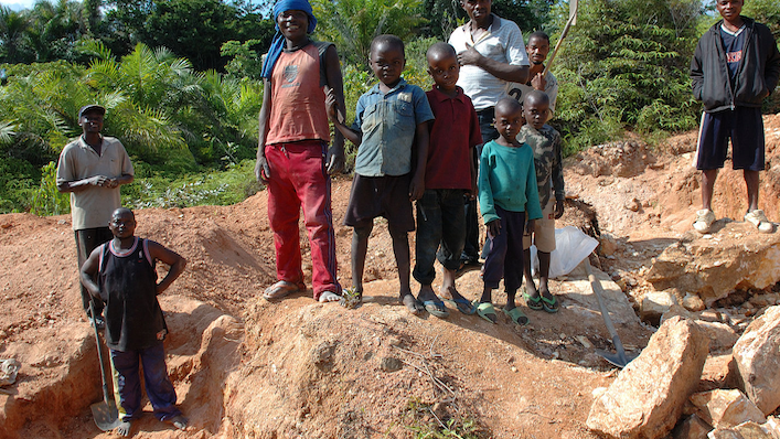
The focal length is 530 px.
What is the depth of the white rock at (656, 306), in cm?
420.7
